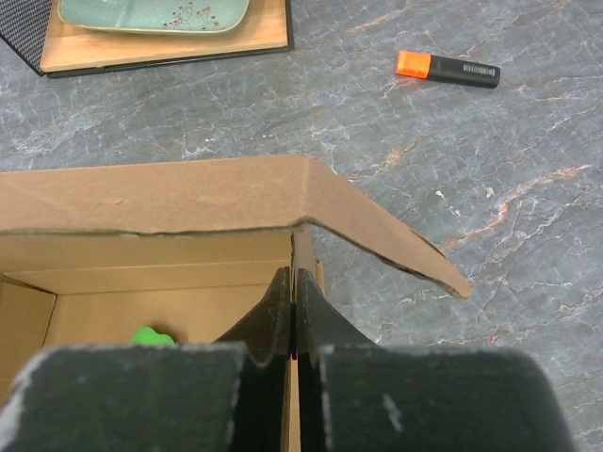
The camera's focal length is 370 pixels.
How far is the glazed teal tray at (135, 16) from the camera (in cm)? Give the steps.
True size ≈ 20.3 cm
Edges: (60, 17), (243, 17)
Apparent size = 243 − 60 = 183 px
Depth = focal length × true size ÷ apparent size = 370 × 20.3 ÷ 183 = 41.0 cm
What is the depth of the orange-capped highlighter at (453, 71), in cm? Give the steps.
True size ≈ 10.5 cm
Edges: (397, 61), (498, 79)
Apparent size = √((498 − 397)² + (79 − 61)²) = 103 px
Depth = focal length × true size ÷ apparent size = 370 × 10.5 ÷ 103 = 37.7 cm
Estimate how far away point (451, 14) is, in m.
0.419
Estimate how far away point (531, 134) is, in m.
0.365
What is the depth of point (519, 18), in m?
0.411
